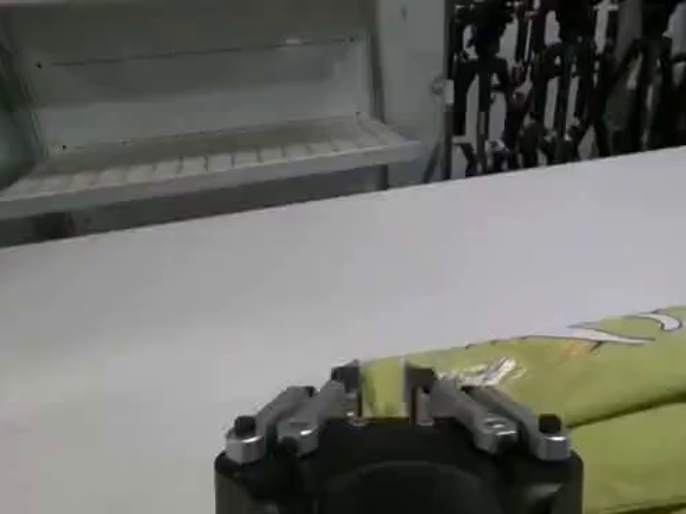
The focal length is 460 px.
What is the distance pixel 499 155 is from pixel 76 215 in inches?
44.47

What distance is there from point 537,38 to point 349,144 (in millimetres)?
556

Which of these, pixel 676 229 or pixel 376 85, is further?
pixel 376 85

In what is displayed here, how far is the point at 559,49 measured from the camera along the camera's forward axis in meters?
1.235

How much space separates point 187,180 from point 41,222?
539 millimetres

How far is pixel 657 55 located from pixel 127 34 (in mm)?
1407

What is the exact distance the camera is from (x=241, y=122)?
1.292 metres

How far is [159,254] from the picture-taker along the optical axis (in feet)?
1.563

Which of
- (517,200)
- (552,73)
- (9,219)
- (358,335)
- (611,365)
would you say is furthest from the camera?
(552,73)

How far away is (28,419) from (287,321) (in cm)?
17.2

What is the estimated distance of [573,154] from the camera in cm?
135.8

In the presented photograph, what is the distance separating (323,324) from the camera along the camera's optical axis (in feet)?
1.137

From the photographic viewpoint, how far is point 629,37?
4.417 feet

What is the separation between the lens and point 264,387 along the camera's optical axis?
291 millimetres

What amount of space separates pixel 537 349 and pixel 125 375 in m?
0.274

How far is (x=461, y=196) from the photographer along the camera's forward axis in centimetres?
56.8

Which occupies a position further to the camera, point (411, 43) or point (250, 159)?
point (411, 43)

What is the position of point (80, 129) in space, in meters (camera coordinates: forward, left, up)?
(1.199, 0.675, 0.328)

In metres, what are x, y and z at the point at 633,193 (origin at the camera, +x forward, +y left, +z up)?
(0.535, -0.344, 0.075)

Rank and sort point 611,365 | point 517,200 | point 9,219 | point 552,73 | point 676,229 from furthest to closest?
point 552,73 → point 9,219 → point 517,200 → point 676,229 → point 611,365

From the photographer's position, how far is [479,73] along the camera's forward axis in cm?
116.3

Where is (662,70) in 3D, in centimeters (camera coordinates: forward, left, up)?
(131.2, -92.9, 54.2)

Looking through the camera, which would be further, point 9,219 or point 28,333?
point 9,219
